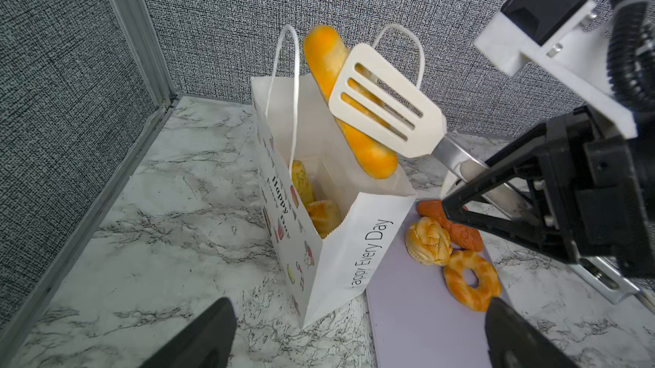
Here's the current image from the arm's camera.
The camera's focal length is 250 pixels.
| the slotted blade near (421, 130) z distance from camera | 186 millimeters |
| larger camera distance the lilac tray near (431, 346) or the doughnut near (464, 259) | The doughnut |
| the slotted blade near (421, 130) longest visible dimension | 87 millimeters |
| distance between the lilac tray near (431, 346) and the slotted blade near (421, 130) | 370 millimeters |
